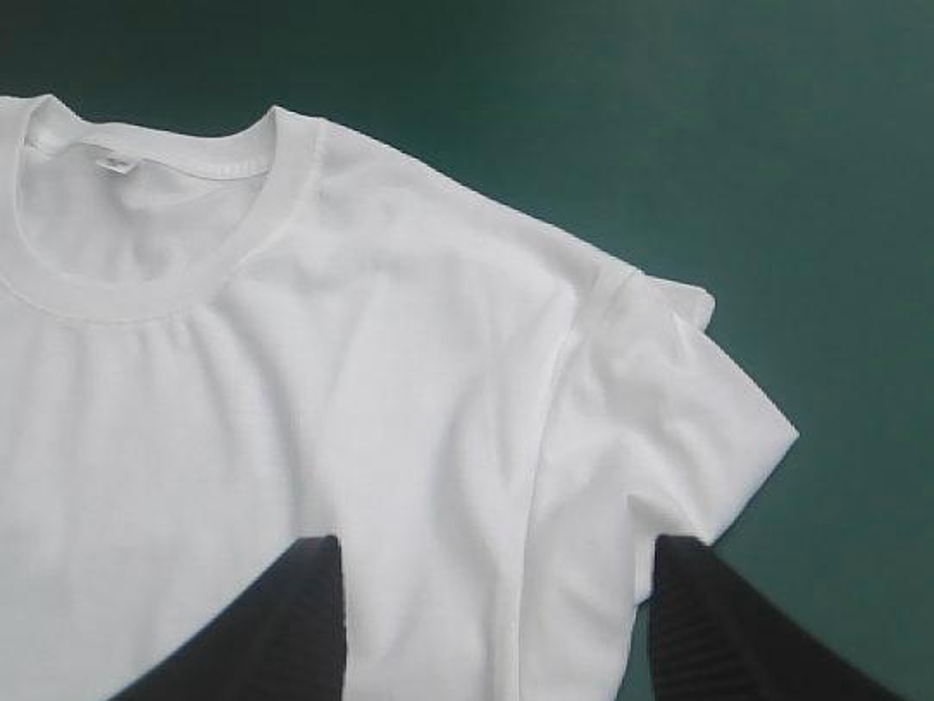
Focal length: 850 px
Would a 30 inches advance of the TCP along its approach vector fall short of the collar @ (x=164, y=223)?
(a) Yes
(b) No
Answer:
b
which way to nudge the arm for the collar @ (x=164, y=223), left or right
(a) right
(b) left
Answer:
b
